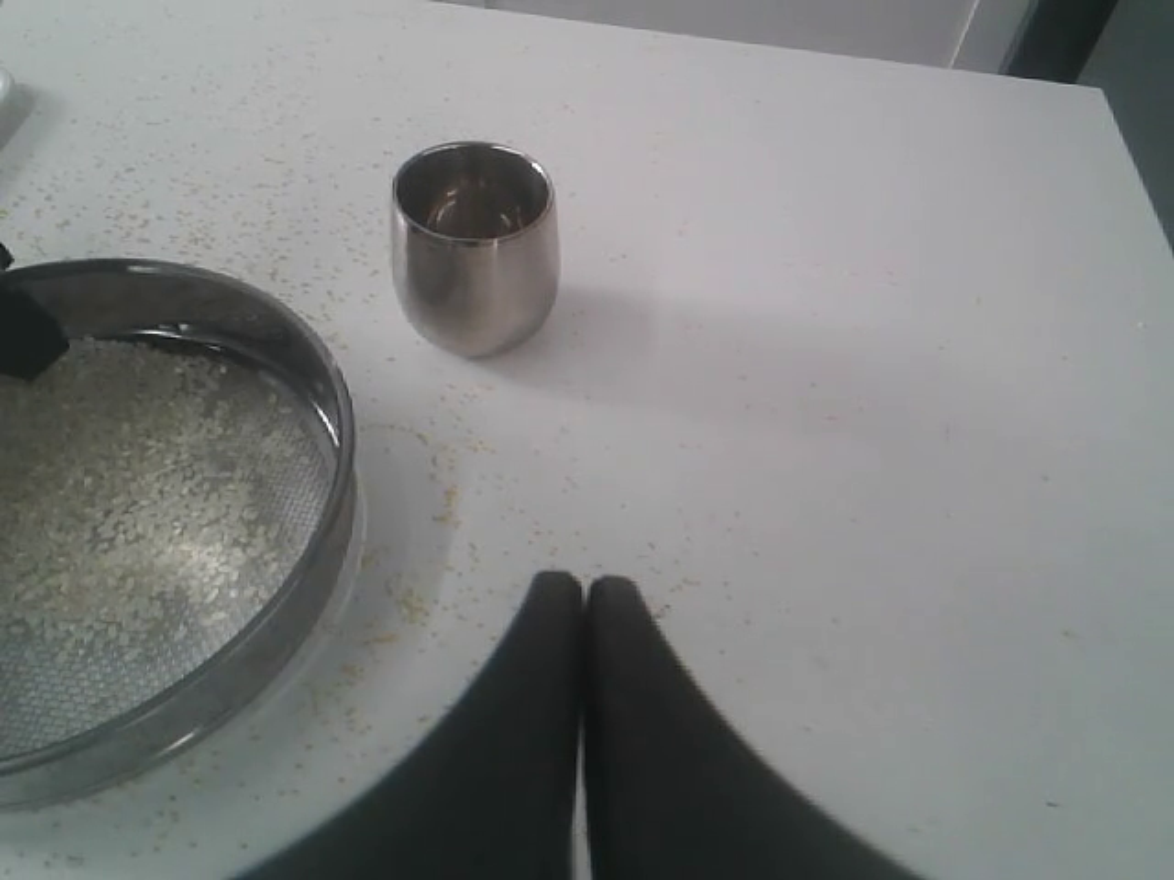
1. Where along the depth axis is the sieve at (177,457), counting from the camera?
369mm
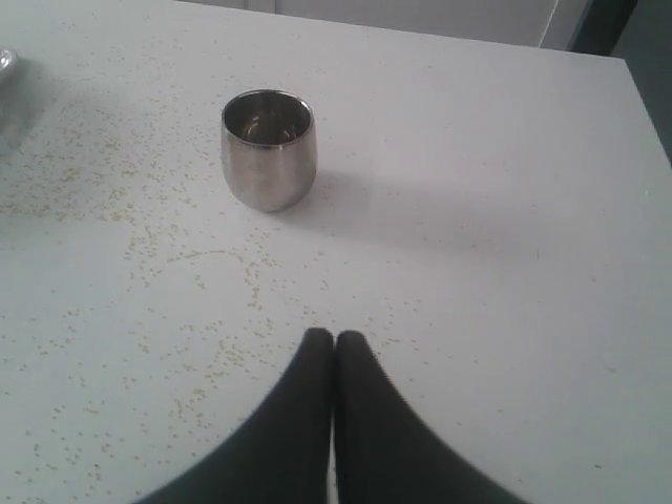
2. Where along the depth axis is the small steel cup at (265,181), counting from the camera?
381mm
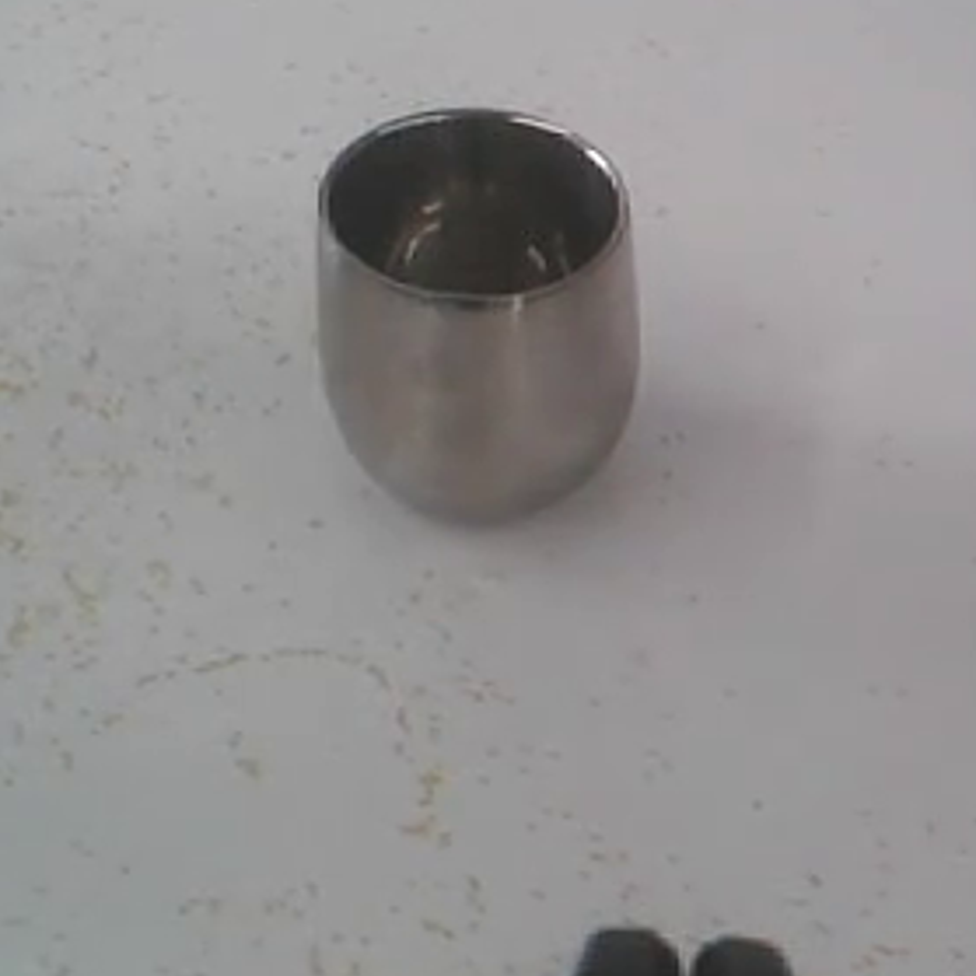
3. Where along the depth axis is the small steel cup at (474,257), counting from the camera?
406mm
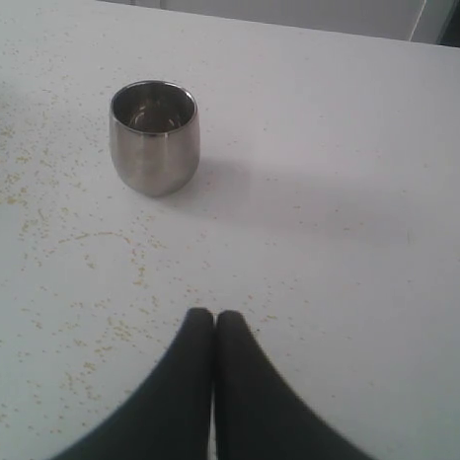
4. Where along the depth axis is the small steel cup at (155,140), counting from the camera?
361mm
